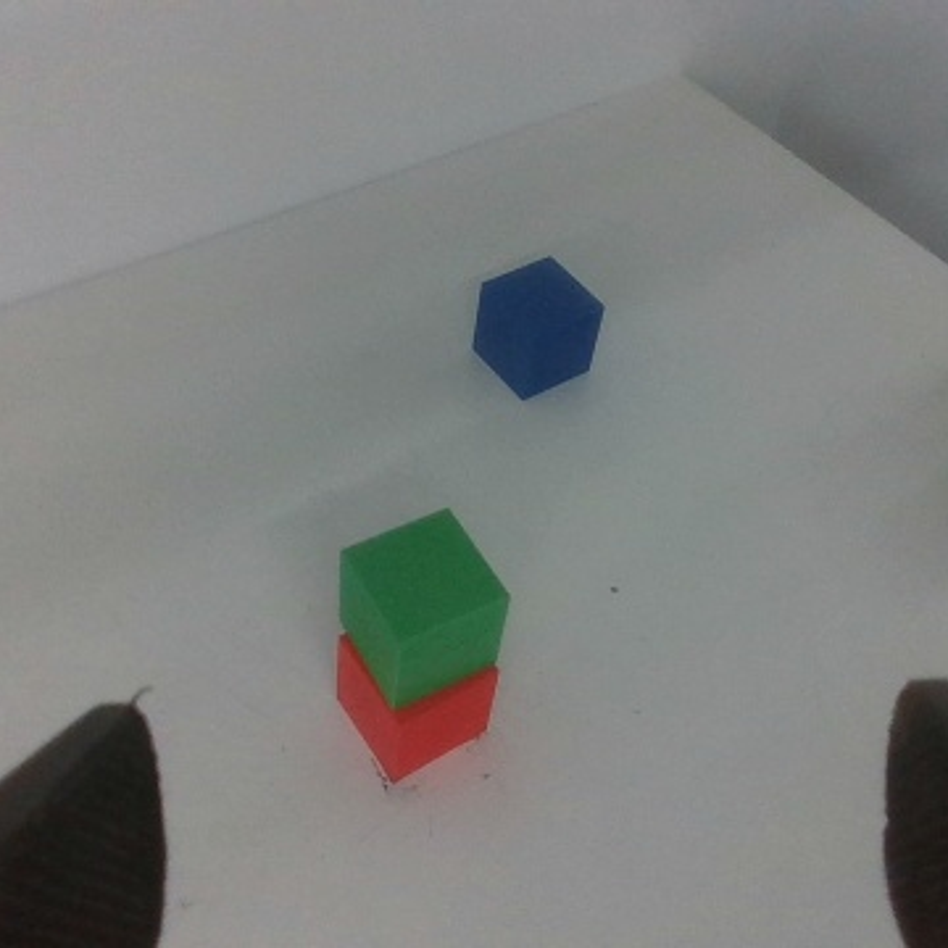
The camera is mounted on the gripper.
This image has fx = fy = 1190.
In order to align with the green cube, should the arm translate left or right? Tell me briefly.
Left.

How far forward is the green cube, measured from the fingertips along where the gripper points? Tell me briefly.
Roughly 11.9 in ahead of the tips.

